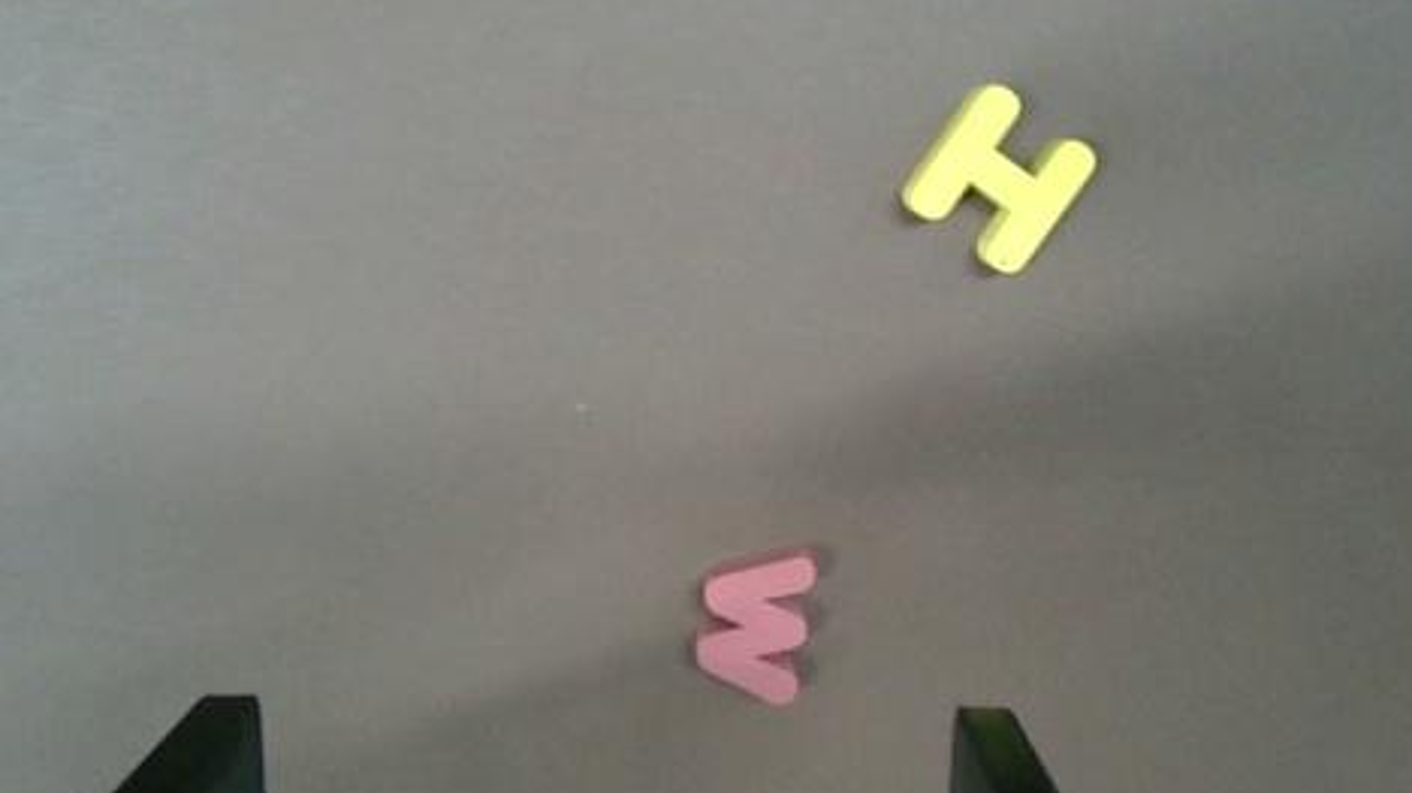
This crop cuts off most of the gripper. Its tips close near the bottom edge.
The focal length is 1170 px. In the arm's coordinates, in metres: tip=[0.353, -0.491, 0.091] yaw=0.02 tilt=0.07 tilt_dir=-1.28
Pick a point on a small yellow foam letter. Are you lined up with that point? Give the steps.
Small yellow foam letter: at (963, 164)
Going straight down, the gripper lands at: (628, 522)
Offset right in the image ≈ 0.074 m
Offset up in the image ≈ 0.080 m
Image right, in the arm's axes = (cos(yaw), sin(yaw)) = (cos(0.02), sin(0.02)) = (1.000, 0.020)
Image up, in the arm's axes = (-sin(yaw), cos(yaw)) = (-0.020, 1.000)
Move = offset right × image right + offset up × image up = 0.074 × (1.000, 0.020) + 0.080 × (-0.020, 1.000) = (0.072, 0.081) m
Target = tip + move = (0.353, -0.491) + (0.072, 0.081) = (0.425, -0.410) m
Length of the move = √(0.072² + 0.081²) = 0.108 m
Lined up (within 0.02 m)? 0.108 ≥ 0.02, so no
